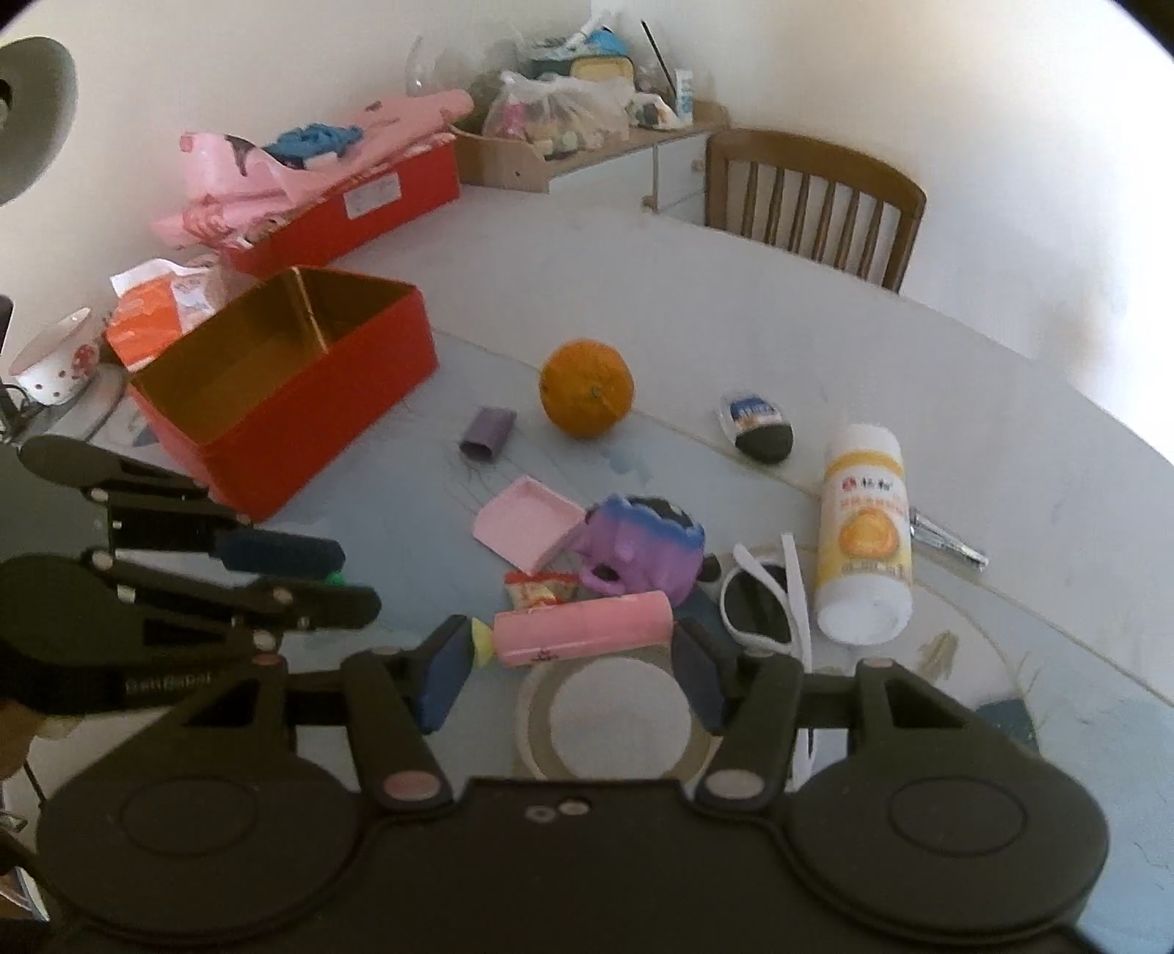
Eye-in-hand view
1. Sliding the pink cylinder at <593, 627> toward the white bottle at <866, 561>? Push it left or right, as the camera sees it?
right
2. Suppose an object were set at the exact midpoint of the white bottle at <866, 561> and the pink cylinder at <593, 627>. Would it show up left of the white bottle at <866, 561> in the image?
yes
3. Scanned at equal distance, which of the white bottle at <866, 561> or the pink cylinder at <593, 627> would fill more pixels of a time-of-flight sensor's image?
the white bottle
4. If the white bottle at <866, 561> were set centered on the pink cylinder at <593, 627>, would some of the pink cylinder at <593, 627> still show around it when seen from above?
no
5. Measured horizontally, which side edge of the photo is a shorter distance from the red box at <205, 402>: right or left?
left
